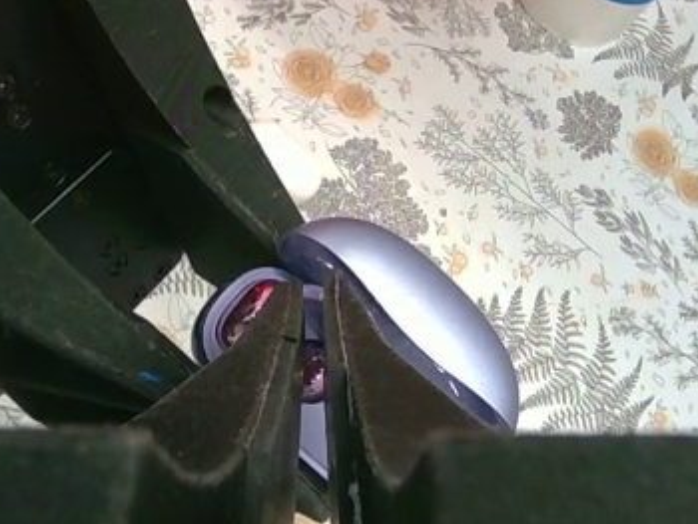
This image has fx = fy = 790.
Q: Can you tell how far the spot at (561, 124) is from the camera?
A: Close to 62.3 centimetres.
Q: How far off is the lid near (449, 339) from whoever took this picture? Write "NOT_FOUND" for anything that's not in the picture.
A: It's 15.4 centimetres away.
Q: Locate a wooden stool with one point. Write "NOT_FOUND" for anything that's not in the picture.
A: NOT_FOUND
